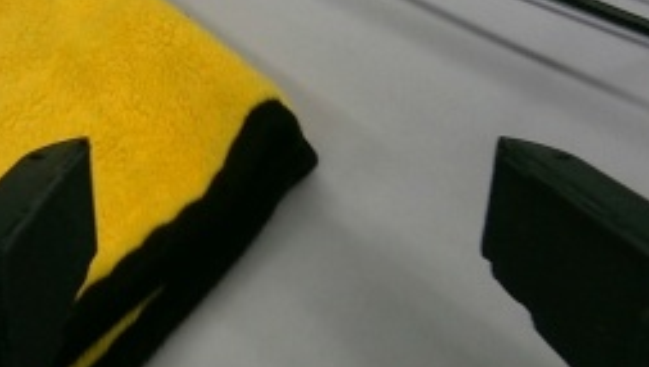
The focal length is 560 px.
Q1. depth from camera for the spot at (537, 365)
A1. 14 centimetres.

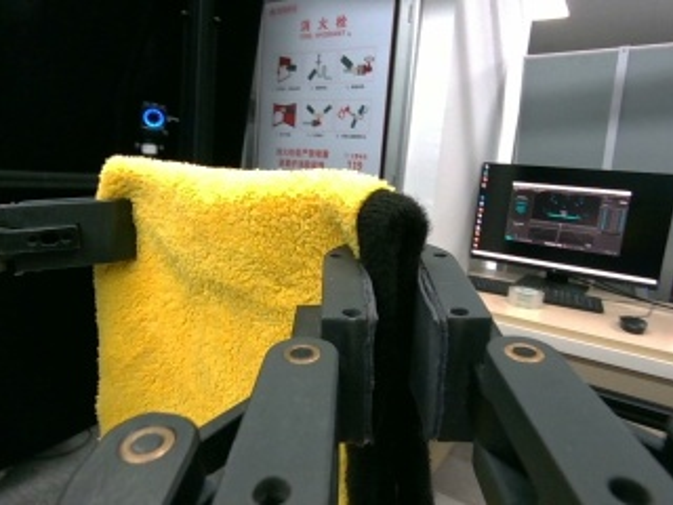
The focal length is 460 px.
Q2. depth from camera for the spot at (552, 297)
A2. 142 centimetres.

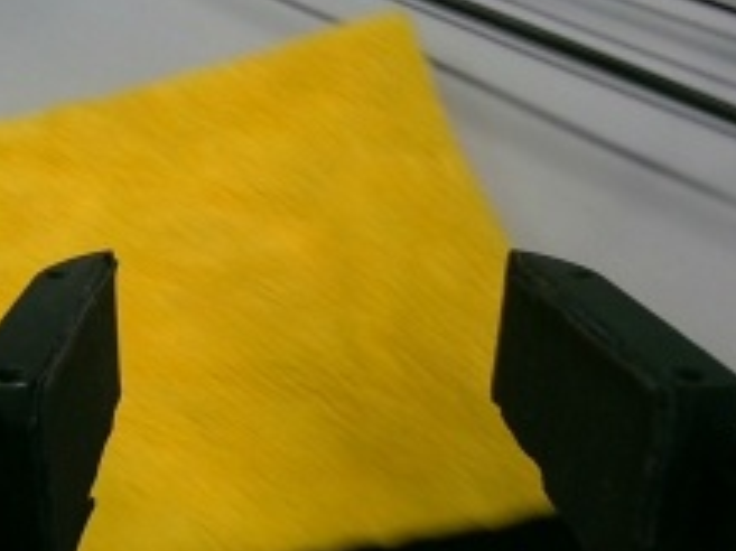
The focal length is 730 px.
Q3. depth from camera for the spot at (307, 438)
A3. 16 centimetres.

